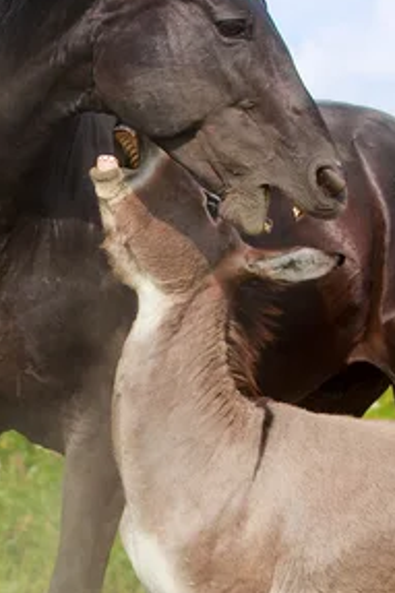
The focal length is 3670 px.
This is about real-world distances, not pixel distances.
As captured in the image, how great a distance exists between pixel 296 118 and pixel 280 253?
0.56 m

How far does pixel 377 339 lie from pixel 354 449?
247cm

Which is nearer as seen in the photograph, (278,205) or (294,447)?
(294,447)

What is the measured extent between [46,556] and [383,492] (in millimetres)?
6366

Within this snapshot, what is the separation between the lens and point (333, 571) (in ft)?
29.3

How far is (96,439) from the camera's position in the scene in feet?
33.3

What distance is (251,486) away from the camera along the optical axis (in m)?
8.93

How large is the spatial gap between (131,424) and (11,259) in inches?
47.4

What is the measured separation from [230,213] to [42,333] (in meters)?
1.10

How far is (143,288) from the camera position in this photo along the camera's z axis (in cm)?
902

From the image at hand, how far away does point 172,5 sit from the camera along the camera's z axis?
9.36 metres

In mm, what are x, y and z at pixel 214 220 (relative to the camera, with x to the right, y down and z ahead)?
(42, -195, 9362)

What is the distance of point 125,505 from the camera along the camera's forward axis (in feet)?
32.5

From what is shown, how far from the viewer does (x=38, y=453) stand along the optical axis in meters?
18.1

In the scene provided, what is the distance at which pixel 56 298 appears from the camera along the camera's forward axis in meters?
10.1

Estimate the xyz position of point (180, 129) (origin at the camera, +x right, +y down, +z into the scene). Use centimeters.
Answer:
(-4, -42, 923)

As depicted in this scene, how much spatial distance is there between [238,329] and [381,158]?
252 cm

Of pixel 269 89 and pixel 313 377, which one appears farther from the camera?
pixel 313 377

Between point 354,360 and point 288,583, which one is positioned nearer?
point 288,583

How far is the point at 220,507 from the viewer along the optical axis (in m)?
8.82

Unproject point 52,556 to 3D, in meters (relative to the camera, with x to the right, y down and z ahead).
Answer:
(-0.60, 1.09, 15.29)
